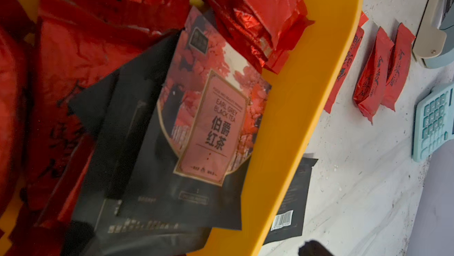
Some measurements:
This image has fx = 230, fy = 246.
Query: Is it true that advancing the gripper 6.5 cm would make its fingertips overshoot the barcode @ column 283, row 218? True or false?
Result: false
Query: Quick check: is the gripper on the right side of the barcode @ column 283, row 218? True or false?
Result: false
